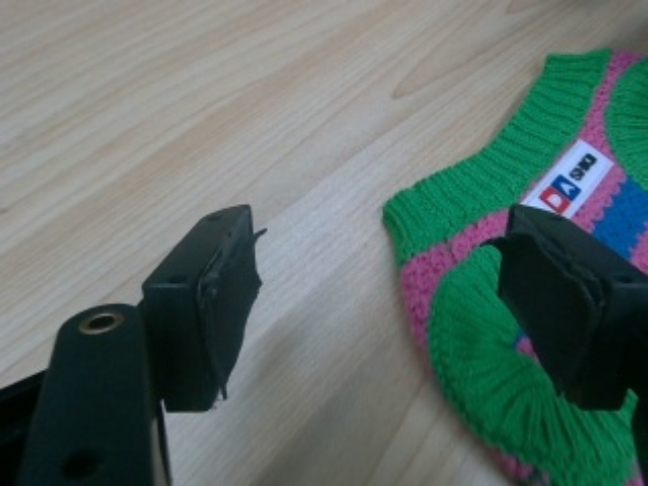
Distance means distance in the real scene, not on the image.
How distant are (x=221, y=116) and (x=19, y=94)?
0.07 m

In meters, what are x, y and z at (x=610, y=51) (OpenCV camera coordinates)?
(0.113, -0.076, 0.166)

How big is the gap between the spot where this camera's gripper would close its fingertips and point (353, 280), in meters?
0.02

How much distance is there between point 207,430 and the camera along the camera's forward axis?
0.364 feet

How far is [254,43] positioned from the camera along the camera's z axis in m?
0.18

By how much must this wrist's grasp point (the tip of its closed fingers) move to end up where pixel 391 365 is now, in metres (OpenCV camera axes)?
(0.002, 0.027, 0.007)

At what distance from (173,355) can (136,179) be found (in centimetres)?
8.8

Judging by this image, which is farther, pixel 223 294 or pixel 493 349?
pixel 493 349

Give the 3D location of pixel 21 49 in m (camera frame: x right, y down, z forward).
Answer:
(-0.115, -0.074, 0.171)

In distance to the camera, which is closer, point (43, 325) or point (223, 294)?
point (223, 294)

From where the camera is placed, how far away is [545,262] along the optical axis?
0.258 ft

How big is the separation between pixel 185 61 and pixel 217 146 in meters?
0.04

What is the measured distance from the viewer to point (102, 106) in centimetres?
16.0

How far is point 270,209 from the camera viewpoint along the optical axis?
0.465 feet

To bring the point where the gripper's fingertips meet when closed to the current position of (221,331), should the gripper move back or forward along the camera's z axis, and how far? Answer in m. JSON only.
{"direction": "back", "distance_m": 0.031}

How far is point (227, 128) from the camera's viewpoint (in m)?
0.16

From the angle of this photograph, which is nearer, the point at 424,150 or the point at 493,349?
the point at 493,349

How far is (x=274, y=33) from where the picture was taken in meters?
0.18

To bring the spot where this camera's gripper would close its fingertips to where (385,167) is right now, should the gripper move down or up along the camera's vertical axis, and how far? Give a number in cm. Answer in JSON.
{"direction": "up", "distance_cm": 3.3}

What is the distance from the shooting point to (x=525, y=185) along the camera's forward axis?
14.0 centimetres

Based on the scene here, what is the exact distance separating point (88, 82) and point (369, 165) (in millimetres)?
109

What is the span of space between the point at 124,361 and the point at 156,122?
11.5cm

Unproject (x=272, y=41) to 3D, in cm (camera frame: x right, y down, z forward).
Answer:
(-2.1, -8.1, 17.7)

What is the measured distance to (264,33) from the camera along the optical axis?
0.18 meters

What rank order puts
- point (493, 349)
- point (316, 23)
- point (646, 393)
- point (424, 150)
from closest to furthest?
1. point (646, 393)
2. point (493, 349)
3. point (424, 150)
4. point (316, 23)

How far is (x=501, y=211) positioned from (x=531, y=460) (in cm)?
7.1

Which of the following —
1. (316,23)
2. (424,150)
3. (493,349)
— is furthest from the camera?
(316,23)
